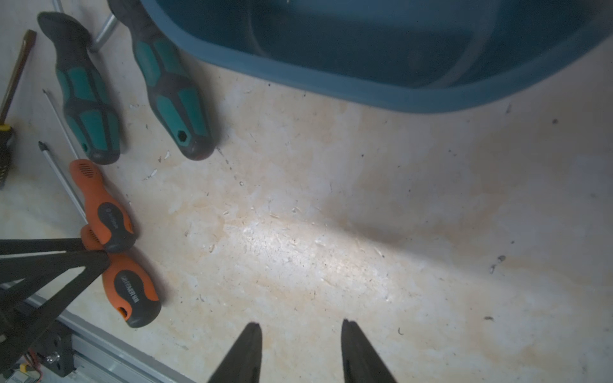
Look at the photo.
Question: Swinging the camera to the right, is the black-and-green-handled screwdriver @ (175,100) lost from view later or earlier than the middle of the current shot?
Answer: Earlier.

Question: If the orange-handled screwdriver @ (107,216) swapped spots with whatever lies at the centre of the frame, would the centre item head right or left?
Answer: Left.

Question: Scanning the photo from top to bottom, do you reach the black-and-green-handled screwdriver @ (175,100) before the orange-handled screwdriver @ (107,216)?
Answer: Yes.

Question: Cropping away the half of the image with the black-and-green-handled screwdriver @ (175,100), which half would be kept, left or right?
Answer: Right.

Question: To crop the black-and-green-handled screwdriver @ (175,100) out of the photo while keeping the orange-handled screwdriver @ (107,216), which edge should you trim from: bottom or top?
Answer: Top.

